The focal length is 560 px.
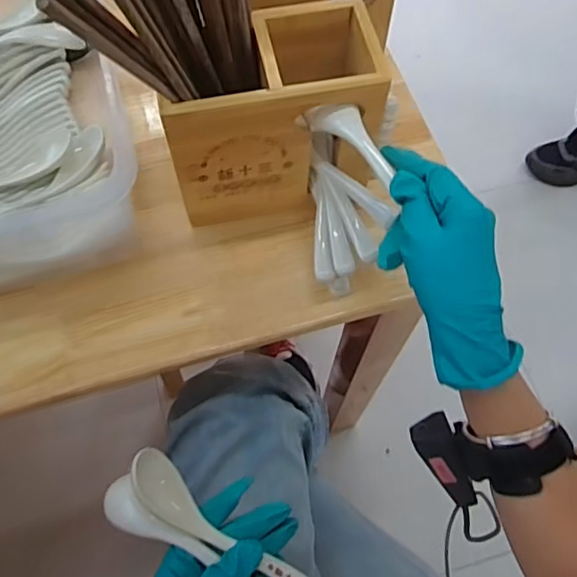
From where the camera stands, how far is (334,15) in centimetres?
44.1

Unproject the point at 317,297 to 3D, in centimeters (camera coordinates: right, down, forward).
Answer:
(2.5, 0.8, 49.6)

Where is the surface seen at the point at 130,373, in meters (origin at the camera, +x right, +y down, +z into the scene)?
(-0.131, 0.071, 0.460)

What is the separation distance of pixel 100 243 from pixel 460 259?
1.015ft

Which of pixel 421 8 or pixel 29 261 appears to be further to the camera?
pixel 421 8

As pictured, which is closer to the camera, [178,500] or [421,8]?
[178,500]

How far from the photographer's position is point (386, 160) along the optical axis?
41.1cm

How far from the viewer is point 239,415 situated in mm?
522

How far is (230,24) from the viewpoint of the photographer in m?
0.411

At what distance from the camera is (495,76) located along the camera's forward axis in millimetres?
1975

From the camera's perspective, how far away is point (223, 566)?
1.253 ft

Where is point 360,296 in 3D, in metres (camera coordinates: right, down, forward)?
(0.064, 0.007, 0.493)

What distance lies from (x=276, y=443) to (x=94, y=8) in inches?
15.15

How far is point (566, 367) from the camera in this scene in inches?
60.70

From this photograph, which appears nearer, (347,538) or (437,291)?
(437,291)

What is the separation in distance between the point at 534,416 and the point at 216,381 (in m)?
0.300

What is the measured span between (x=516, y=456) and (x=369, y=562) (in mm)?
261

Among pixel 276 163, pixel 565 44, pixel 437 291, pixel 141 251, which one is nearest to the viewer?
pixel 437 291

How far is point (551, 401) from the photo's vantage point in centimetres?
158.3

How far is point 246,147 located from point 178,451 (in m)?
0.297

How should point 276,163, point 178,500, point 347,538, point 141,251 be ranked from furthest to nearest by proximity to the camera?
point 347,538
point 141,251
point 276,163
point 178,500

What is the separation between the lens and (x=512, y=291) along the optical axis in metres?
1.565

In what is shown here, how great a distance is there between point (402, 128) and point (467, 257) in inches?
10.05
